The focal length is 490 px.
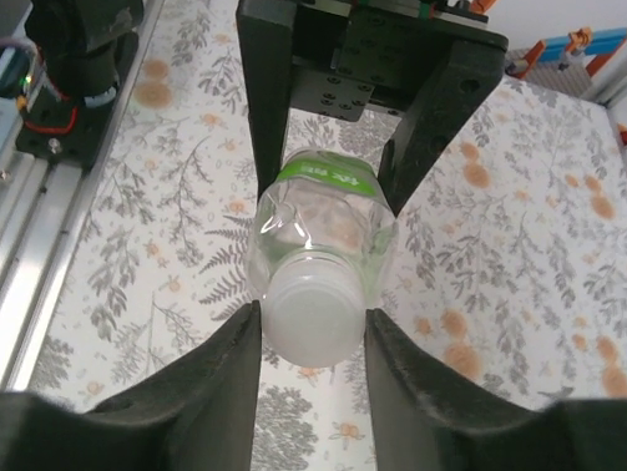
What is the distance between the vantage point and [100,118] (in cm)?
49.7

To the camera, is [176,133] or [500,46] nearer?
[500,46]

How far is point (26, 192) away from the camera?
0.447 meters

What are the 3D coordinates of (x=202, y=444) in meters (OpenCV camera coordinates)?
(-0.016, 0.031, 0.072)

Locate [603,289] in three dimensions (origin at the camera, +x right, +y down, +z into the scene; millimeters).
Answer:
(362, 68, 601)

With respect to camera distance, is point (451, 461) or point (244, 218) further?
point (244, 218)

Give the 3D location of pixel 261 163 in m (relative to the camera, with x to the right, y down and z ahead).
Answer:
(-0.024, -0.033, 0.230)

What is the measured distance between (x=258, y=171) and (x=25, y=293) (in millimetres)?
281

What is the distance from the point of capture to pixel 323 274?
0.147 metres

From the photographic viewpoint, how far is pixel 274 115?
214 mm

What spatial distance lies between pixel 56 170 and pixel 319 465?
0.362m

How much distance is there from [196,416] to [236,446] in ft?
0.117

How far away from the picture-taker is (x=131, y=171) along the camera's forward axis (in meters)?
0.489

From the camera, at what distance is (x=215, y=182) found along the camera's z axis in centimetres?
51.2

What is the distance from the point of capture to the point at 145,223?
46.5 cm

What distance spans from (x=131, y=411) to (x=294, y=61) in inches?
7.44

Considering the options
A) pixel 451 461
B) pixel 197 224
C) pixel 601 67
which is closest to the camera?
pixel 451 461

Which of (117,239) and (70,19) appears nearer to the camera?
(70,19)

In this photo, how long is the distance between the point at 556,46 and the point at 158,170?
682 mm

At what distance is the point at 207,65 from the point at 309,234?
1.580 feet

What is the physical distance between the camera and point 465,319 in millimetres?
515

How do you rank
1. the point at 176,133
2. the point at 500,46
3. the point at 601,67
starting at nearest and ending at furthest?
the point at 500,46
the point at 176,133
the point at 601,67

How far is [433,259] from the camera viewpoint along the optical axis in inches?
21.43
